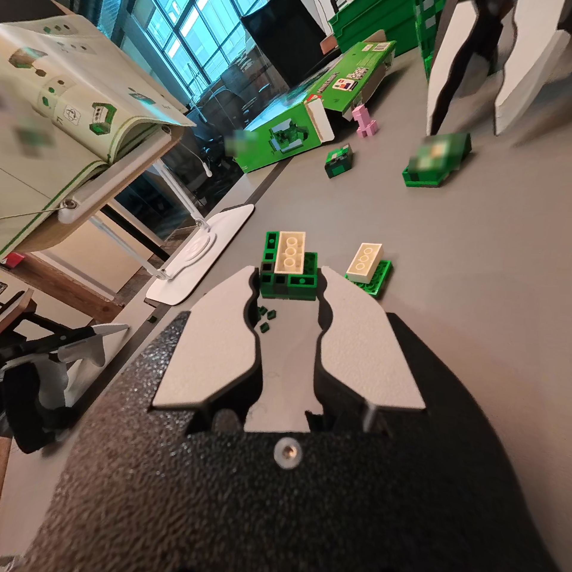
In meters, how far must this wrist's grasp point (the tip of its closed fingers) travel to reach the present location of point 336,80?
0.442

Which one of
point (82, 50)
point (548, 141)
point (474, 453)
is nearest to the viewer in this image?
point (474, 453)

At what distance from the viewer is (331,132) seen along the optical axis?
0.396 meters

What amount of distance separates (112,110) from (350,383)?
39.3cm

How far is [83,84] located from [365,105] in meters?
0.435

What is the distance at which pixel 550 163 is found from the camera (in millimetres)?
165

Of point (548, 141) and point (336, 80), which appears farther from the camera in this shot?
point (336, 80)

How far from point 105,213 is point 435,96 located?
1.490m

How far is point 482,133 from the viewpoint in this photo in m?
0.224

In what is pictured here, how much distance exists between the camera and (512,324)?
121 mm

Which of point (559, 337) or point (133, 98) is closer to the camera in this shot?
point (559, 337)

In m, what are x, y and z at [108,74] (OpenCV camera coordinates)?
(-0.249, -0.297, 0.336)

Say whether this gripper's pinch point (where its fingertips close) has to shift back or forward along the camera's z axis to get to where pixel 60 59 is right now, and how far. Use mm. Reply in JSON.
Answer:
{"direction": "forward", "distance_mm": 145}

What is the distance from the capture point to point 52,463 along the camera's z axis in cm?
26.8

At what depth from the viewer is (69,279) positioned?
6.198 feet

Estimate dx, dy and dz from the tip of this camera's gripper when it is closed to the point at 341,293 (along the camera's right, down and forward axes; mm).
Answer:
(24, 12, -39)

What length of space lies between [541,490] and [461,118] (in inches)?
12.64

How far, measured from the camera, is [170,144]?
1.274ft

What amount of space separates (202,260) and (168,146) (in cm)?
18.8

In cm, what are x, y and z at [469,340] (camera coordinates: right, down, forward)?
(9.7, 2.9, 12.7)

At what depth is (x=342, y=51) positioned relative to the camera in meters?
0.602

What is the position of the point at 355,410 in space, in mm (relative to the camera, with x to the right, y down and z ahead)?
(19, 34, 65)

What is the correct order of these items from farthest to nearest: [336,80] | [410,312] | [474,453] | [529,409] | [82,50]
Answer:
[336,80] > [82,50] > [410,312] > [529,409] > [474,453]

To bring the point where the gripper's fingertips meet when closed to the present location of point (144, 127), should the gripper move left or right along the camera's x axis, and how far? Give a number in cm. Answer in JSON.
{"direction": "left", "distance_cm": 20.1}

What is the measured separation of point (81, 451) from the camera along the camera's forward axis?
0.053m

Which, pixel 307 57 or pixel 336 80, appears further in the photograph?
pixel 307 57

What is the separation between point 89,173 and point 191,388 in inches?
13.45
